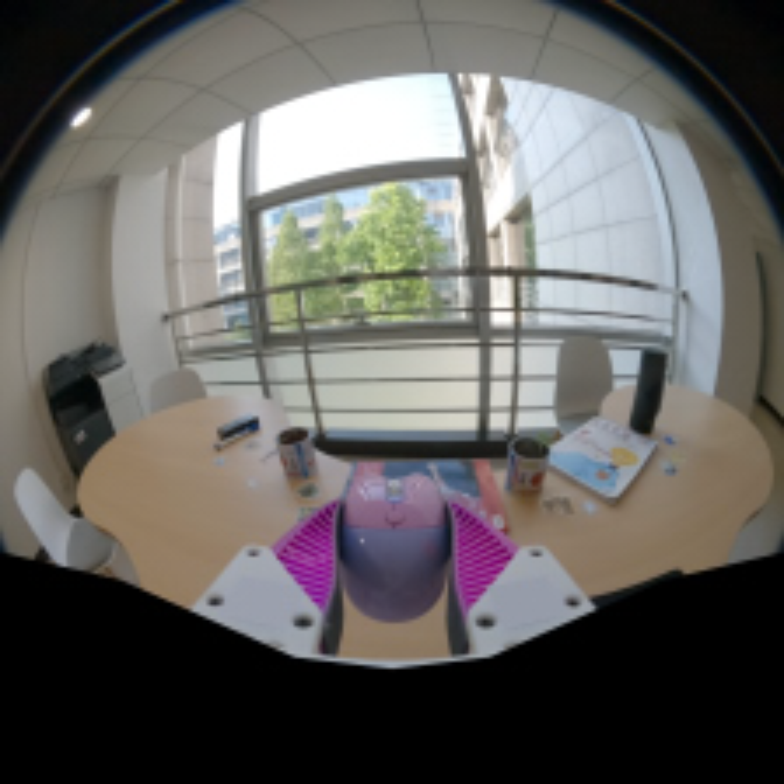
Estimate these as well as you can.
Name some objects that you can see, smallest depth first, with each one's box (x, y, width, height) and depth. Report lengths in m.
- colorful mug: [504, 438, 46, 56], 0.453 m
- white illustrated book: [550, 416, 108, 88], 0.515 m
- colorful mug: [276, 427, 39, 53], 0.555 m
- black cylindrical bottle: [630, 350, 38, 84], 0.557 m
- white chair: [556, 336, 56, 98], 1.252 m
- white chair: [150, 368, 56, 45], 1.352 m
- metal railing: [164, 270, 522, 168], 2.036 m

